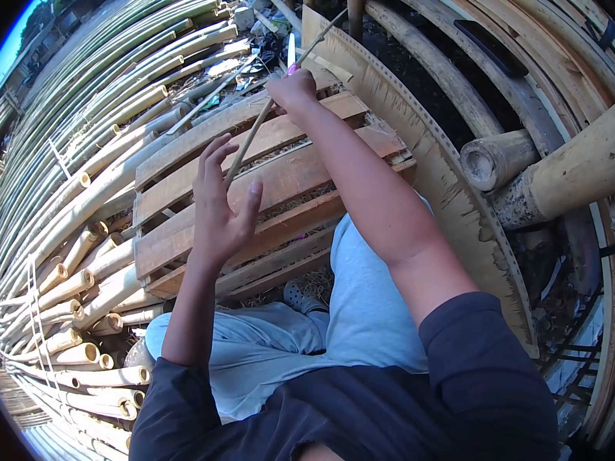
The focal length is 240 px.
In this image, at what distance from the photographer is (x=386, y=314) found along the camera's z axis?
0.325 m

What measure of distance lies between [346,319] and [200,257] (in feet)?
0.846

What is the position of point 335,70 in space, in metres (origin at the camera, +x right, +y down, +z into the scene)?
(0.061, -0.370, 0.450)

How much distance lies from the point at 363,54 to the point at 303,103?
337 mm

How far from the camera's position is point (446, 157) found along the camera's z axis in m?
0.372

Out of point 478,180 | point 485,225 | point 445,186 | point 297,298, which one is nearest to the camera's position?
point 478,180

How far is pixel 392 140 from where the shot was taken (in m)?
0.381

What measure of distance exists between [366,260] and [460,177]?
24.0 cm

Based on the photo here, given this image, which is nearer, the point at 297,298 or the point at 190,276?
the point at 190,276

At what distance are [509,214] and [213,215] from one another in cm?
43.4

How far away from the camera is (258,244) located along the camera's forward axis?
16.47 inches

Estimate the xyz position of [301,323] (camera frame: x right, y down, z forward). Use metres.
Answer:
(-0.017, 0.234, 0.561)

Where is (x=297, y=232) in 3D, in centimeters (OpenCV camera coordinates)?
(-1.8, 0.4, 43.6)

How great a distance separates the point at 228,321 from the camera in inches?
19.56

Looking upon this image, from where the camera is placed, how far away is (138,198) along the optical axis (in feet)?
1.526

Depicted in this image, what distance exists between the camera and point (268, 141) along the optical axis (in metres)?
0.434

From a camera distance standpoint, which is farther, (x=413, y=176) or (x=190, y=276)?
(x=413, y=176)

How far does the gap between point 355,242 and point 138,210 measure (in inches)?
19.11

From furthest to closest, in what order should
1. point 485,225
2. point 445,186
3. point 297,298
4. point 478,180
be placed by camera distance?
point 297,298, point 445,186, point 485,225, point 478,180

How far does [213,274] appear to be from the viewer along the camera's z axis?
287 millimetres

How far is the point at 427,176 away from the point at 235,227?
0.407 meters

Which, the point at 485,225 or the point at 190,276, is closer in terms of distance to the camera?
the point at 190,276

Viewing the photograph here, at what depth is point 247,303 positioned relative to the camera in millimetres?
737
